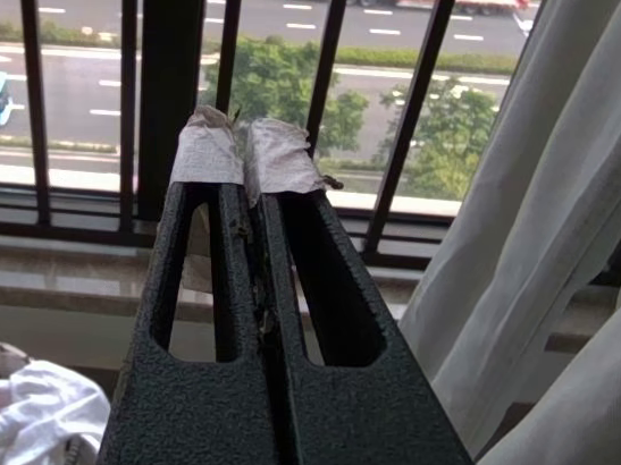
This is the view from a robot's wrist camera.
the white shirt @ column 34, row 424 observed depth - 83.5 centimeters
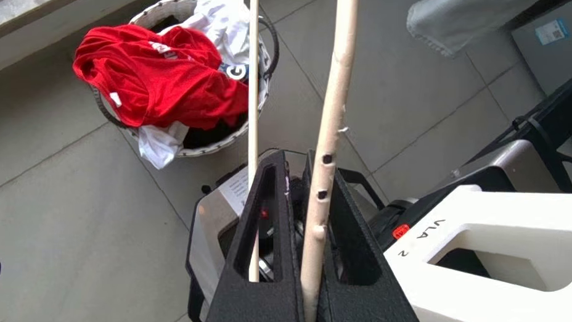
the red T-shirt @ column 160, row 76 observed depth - 83.4 centimeters
